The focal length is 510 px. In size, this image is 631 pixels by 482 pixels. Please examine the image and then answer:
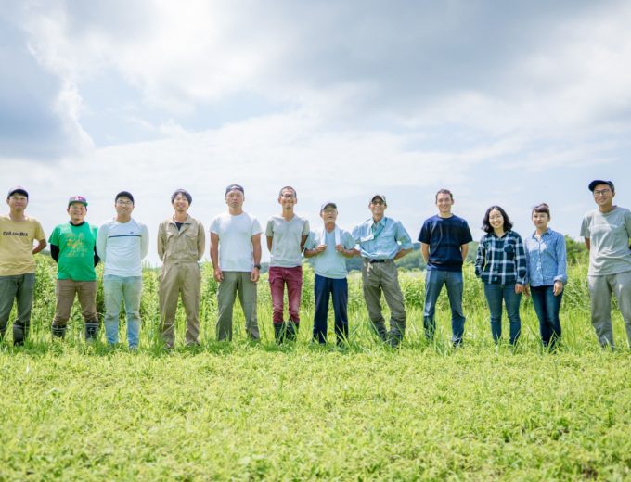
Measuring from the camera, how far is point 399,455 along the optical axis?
353 cm

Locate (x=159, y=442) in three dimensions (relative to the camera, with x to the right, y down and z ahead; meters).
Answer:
(-1.12, 1.45, 3.64)

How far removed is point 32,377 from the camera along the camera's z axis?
518 cm

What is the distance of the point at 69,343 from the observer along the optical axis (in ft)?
22.4

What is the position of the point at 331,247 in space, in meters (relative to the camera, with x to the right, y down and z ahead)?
(0.22, 0.08, 6.80)

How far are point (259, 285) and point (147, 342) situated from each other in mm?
5304

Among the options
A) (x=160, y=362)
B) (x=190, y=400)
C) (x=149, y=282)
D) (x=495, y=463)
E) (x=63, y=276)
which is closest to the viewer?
(x=495, y=463)

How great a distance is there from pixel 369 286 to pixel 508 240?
189 cm

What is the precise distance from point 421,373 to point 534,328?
3535 mm

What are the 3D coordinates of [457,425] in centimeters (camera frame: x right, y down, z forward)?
(111, 144, 395)

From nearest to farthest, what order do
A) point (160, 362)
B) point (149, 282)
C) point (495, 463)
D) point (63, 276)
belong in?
1. point (495, 463)
2. point (160, 362)
3. point (63, 276)
4. point (149, 282)

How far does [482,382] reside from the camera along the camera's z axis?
16.2 ft

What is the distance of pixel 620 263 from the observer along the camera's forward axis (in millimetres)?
6230

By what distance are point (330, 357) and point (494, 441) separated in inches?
97.7

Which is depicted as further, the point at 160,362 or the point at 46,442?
the point at 160,362

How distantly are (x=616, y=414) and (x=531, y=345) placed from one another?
2.53m

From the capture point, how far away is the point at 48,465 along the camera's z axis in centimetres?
327

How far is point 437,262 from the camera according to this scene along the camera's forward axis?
21.9 feet

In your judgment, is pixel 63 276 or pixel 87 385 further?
pixel 63 276

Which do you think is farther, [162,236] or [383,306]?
[383,306]

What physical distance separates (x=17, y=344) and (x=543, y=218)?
7290 millimetres

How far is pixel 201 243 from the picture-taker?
6.75 metres

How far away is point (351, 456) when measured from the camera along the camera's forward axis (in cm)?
346
